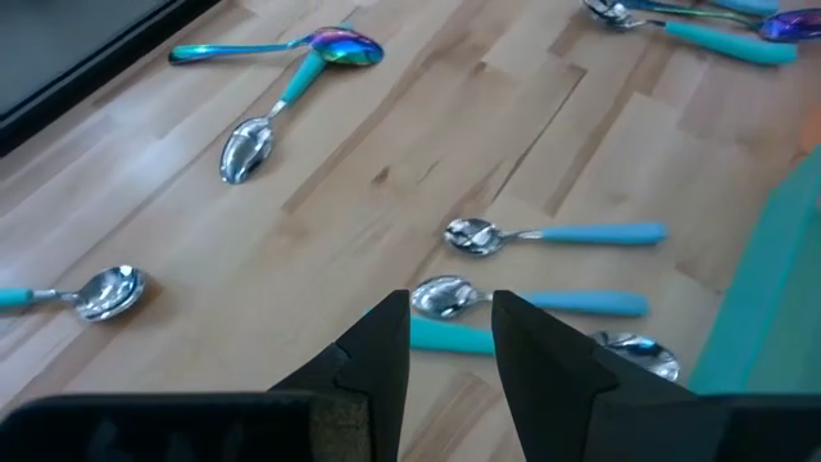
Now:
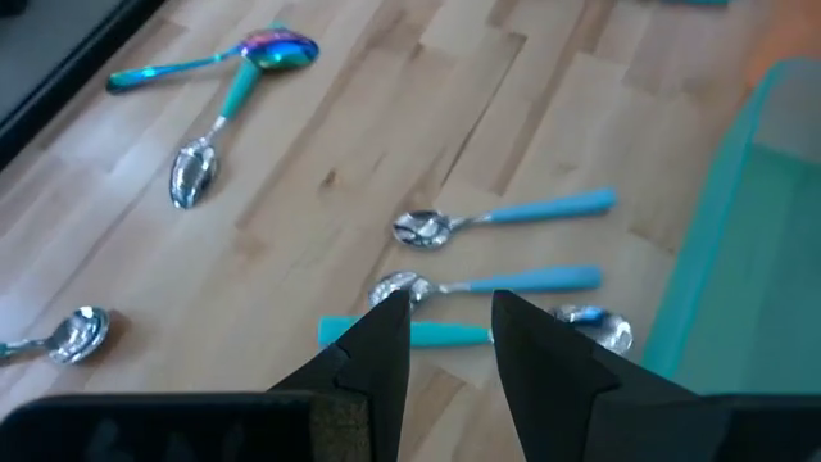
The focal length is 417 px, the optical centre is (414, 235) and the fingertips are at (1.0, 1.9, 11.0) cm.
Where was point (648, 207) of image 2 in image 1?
[696, 247]
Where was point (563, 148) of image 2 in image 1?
[616, 178]
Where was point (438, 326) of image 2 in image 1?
[479, 333]
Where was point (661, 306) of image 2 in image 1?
[706, 344]
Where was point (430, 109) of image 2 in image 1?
[488, 124]
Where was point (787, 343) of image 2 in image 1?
out of view
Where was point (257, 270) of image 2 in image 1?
[300, 254]
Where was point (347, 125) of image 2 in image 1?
[404, 127]
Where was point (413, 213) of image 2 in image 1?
[467, 220]
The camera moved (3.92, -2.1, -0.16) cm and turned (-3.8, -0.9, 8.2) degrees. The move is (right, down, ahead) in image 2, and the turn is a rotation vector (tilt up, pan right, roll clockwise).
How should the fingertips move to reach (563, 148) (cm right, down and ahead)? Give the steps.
Match in image 1: (616, 178)
Lens distortion: small
Without the rotation = (616, 178) rotated by (3.8, 0.9, -8.2) degrees = (615, 120)
Shift in x = 615 - 563 = 52 px
Pixels from centre = 615 - 414 = 201 px
Depth = (focal length * move right - pixels from centre * move ahead) / shift = (417 * 3.92 - 201 * (-0.16)) / 52 = (1634.64 - (-32.16)) / 52 = 1666.8 / 52 = 32.1 cm
Right of the camera = (x - centre x) * depth / focal length = (563 - 414) * 32.1 / 417 = 11.5 cm
Down from the camera = (y - centre y) * depth / focal length = (148 - 235) * 32.1 / 417 = -6.7 cm
Offset = (right, down, depth) - fingertips = (11.5, -6.7, 32.1) - (1.0, 1.9, 11.0) = (10.5, -8.6, 21.1) cm
Between the fingers? no
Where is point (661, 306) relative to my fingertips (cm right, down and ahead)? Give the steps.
Match in image 1: (706, 344)
Lens distortion: small
Without the rotation = (706, 344) rotated by (3.8, 0.9, -8.2) degrees = (723, 273)
Shift in x = 723 - 661 = 62 px
Pixels from centre = 723 - 414 = 309 px
Depth = (focal length * move right - pixels from centre * move ahead) / shift = (417 * 3.92 - 309 * (-0.16)) / 62 = (1634.64 - (-49.44)) / 62 = 1684.08 / 62 = 27.2 cm
Right of the camera: about 16.3 cm
Down from the camera: about 4.7 cm
Offset = (right, down, depth) - fingertips = (16.3, 4.7, 27.2) - (1.0, 1.9, 11.0) = (15.3, 2.8, 16.2) cm
Between the fingers? no
